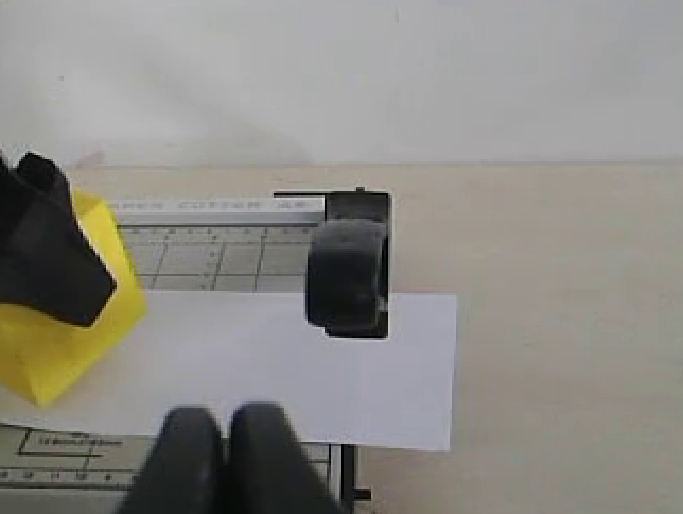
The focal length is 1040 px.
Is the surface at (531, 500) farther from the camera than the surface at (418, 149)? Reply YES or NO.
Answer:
NO
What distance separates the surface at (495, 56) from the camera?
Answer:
668 millimetres
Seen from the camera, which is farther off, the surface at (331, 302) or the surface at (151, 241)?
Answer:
the surface at (151, 241)
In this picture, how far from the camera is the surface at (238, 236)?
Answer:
539 millimetres
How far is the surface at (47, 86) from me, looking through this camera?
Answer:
694 millimetres
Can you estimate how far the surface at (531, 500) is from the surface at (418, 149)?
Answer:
325 millimetres
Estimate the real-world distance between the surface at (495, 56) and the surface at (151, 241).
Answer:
263 millimetres
